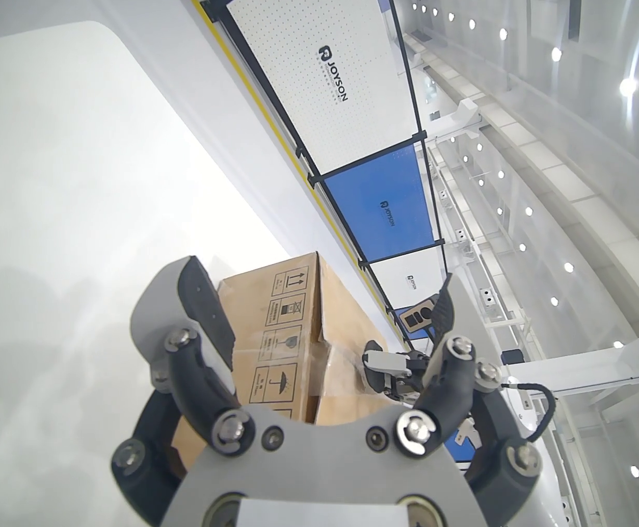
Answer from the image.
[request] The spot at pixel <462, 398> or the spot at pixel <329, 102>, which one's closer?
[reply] The spot at pixel <462, 398>
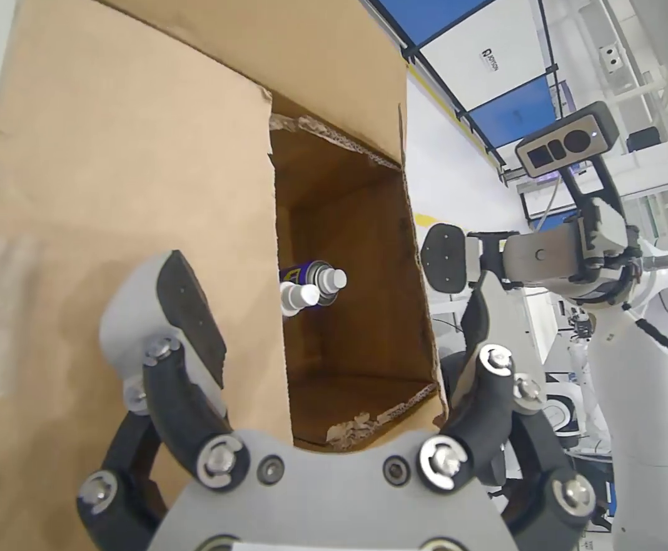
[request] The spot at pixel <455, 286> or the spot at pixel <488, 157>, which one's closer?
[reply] The spot at pixel <455, 286>
